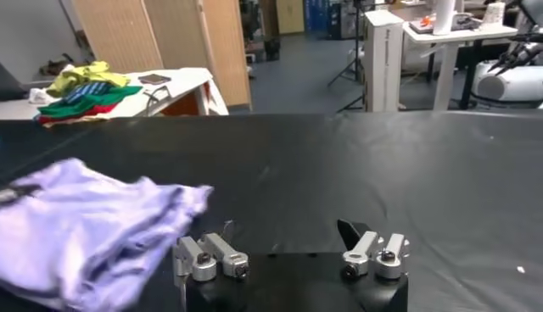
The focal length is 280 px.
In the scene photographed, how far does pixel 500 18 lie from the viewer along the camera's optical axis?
1098mm

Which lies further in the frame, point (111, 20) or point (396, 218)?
point (111, 20)

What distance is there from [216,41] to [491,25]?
6.130ft

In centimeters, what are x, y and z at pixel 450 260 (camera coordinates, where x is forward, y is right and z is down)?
(28.5, 18.3, 10.3)

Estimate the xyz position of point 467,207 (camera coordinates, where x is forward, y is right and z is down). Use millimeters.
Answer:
(343, 241, 58)

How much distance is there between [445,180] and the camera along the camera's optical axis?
15.42 inches

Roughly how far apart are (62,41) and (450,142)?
443.5 centimetres

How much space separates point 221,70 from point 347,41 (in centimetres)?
359.9

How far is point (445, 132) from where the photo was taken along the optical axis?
499 millimetres

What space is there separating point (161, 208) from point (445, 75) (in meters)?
1.429

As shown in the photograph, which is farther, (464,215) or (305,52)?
(305,52)

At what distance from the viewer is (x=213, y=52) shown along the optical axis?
7.765 feet

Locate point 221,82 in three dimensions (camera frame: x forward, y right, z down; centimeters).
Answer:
(272.3, -50.1, -76.0)

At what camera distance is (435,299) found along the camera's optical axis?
254mm

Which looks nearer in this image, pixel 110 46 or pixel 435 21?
pixel 435 21

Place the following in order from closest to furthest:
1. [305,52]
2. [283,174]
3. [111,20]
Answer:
1. [283,174]
2. [111,20]
3. [305,52]

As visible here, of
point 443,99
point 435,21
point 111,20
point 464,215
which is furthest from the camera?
point 111,20

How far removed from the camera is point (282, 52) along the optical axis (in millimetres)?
5287

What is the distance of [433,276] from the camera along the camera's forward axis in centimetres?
27.2

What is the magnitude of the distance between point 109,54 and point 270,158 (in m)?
2.336

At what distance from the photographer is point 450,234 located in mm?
313

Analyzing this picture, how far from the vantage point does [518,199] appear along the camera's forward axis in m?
0.343

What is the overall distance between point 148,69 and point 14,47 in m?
1.831
